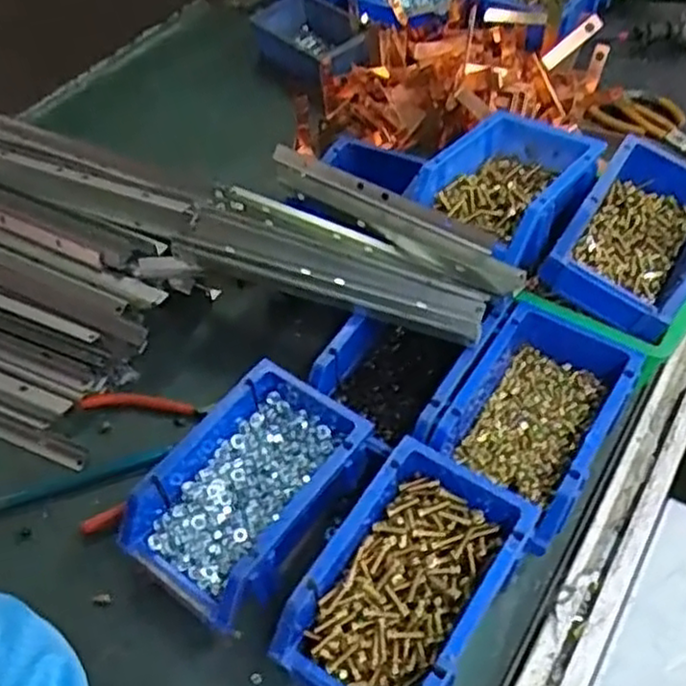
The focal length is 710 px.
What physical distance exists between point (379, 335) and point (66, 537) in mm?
281

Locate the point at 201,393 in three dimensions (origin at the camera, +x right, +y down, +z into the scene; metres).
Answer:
(-0.130, 0.046, 0.650)

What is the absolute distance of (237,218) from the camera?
0.60m

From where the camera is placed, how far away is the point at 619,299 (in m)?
0.51

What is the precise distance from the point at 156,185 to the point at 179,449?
0.926ft

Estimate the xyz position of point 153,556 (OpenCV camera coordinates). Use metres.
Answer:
(-0.126, 0.142, 0.472)

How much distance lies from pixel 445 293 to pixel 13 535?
36.6 centimetres

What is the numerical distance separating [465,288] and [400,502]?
170mm

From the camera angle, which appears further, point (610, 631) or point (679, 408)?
point (679, 408)

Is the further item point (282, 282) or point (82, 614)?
point (282, 282)

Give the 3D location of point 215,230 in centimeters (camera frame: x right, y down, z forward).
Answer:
(-10.9, -9.7, 61.1)

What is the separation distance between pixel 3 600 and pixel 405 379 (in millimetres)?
345

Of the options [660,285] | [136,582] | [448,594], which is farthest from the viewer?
[660,285]

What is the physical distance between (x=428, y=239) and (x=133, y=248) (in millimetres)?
248

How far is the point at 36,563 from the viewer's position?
0.51 metres

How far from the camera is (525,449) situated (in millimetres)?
516

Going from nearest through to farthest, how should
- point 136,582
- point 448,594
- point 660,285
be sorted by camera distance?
point 448,594
point 136,582
point 660,285

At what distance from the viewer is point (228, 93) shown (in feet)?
3.15

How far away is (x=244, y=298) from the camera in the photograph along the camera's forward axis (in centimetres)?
66.4

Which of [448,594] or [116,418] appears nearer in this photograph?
[448,594]

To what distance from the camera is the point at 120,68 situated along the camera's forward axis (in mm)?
899

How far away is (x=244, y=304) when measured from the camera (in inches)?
26.11

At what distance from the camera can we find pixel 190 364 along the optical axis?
0.64 meters
